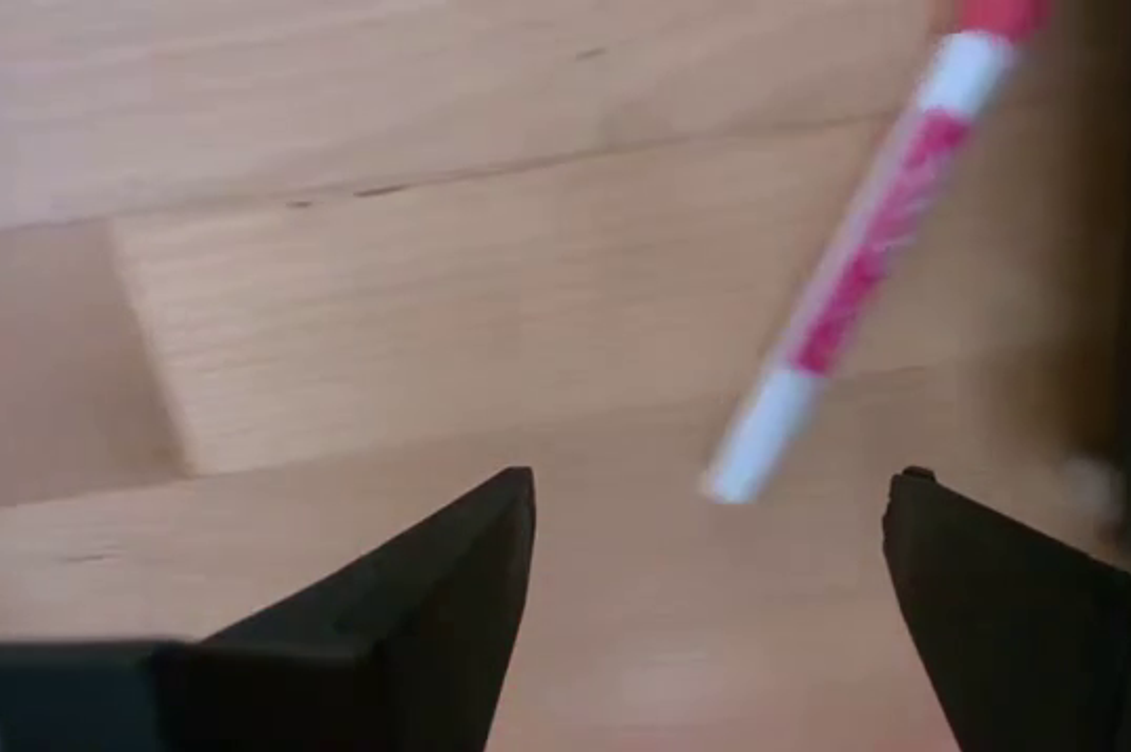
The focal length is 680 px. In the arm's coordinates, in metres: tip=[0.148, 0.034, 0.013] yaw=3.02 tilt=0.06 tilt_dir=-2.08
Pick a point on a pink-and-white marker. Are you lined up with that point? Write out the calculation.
Pink-and-white marker: pixel (867, 265)
Where the gripper would land: (710, 453)
Gap right in the image ~ 0.025 m
Gap up in the image ~ 0.033 m
Image right, in the arm's axes = (cos(yaw), sin(yaw)) = (cos(3.02), sin(3.02)) = (-0.993, 0.121)
Image up, in the arm's axes = (-sin(yaw), cos(yaw)) = (-0.121, -0.993)
Move = gap right * image right + gap up * image up = 0.025 * (-0.993, 0.121) + 0.033 * (-0.121, -0.993) = (-0.029, -0.030) m
Target = tip + move = (0.148, 0.034) + (-0.029, -0.030) = (0.119, 0.004) m
Distance to move = sqrt((-0.029)**2 + (-0.030)**2) = 0.042 m
Lined up (within 0.02 m)? 0.042 >= 0.02, so no
